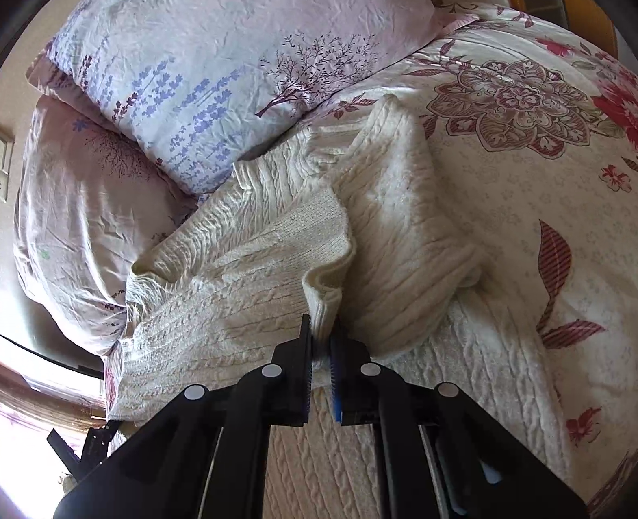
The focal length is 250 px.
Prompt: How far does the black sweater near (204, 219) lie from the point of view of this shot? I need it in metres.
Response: I can't see the black sweater here.

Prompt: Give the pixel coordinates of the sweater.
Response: (362, 222)

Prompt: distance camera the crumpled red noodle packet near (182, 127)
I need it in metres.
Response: This image doesn't seem to have a crumpled red noodle packet in it.

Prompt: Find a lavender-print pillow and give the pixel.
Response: (191, 76)

